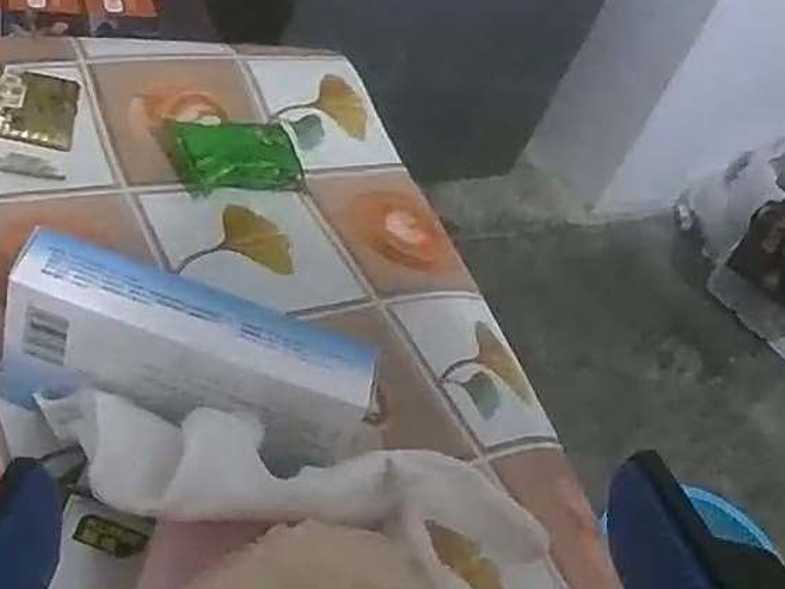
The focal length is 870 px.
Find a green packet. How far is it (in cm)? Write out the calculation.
Pixel: (219, 156)
Edge pixels: (172, 156), (298, 156)
Apparent size = 298 − 172 = 126 px
True size ≈ 6.7 cm
Distance = focal length × true size ÷ apparent size = 870 × 6.7 ÷ 126 = 46.3 cm
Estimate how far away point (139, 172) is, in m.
0.443
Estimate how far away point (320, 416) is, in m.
0.288
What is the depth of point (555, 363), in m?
1.176
